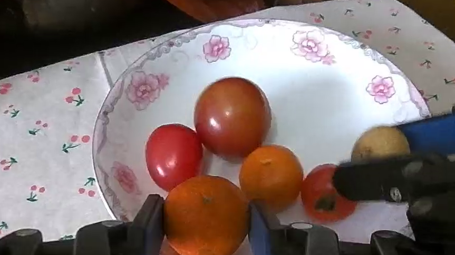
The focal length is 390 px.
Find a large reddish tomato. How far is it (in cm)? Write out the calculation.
Position in the image: (232, 116)
Opposite edges: (199, 138), (266, 98)
Span in pixels = sqrt((266 - 199)**2 + (138 - 98)**2) = 78 px
Actual span ~ 4.0 cm
Depth = focal length * actual span / span in pixels = 390 * 4.0 / 78 = 20.0 cm
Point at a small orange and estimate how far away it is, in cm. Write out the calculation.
Position in the image: (270, 176)
Opposite edges: (243, 159), (299, 192)
Span in pixels = sqrt((299 - 243)**2 + (192 - 159)**2) = 65 px
Actual span ~ 3.1 cm
Depth = focal length * actual span / span in pixels = 390 * 3.1 / 65 = 18.6 cm
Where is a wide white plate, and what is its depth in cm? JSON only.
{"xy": [329, 64], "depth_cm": 25.1}
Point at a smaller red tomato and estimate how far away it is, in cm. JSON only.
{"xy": [324, 199], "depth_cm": 17.2}
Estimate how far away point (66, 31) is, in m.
0.37
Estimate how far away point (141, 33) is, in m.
0.38
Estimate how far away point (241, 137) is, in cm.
19.6
